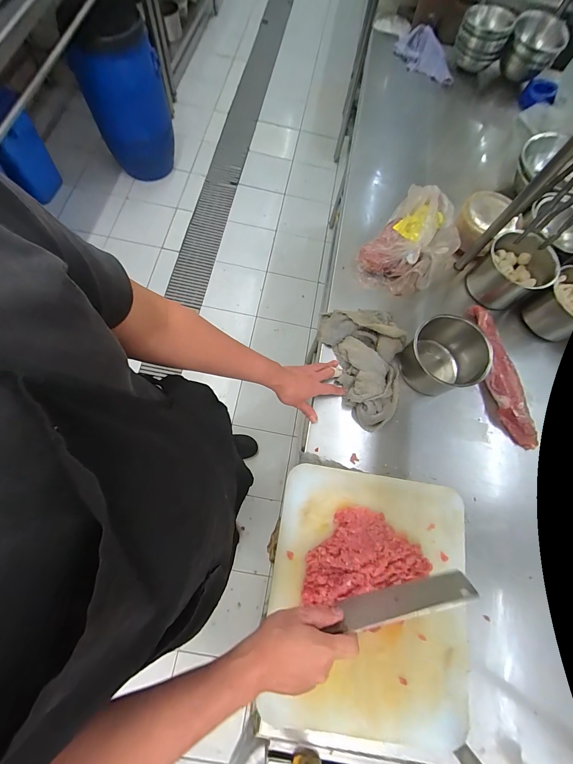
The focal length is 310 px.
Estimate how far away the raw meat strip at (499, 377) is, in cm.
71.3
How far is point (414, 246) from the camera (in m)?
0.755
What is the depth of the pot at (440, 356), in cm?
66.9
